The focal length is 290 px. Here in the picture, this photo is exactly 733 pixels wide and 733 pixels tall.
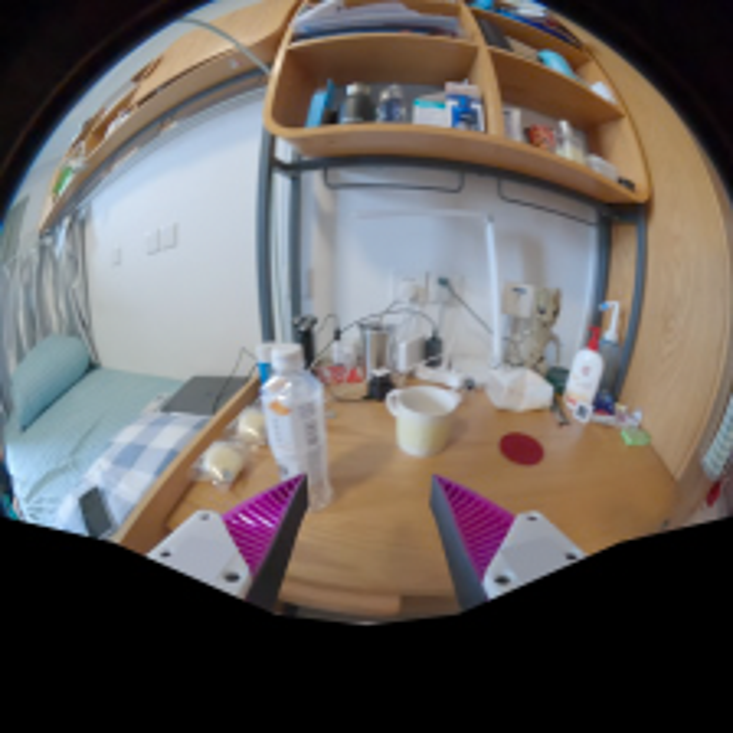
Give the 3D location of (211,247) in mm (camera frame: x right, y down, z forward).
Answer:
(-599, -449, 902)

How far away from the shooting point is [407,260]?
2.446ft

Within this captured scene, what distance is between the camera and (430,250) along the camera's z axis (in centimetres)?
73.1

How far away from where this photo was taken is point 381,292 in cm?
78.6

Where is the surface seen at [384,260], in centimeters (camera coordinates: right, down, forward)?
(4.5, -28.9, 75.3)

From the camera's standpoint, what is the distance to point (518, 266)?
27.99 inches

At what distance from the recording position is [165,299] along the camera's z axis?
0.996 m

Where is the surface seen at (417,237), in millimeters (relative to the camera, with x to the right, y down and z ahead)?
(135, -351, 725)

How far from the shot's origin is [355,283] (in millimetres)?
785

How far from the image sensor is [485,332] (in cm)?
77.9

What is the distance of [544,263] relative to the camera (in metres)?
0.692

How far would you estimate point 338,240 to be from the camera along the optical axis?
748 mm
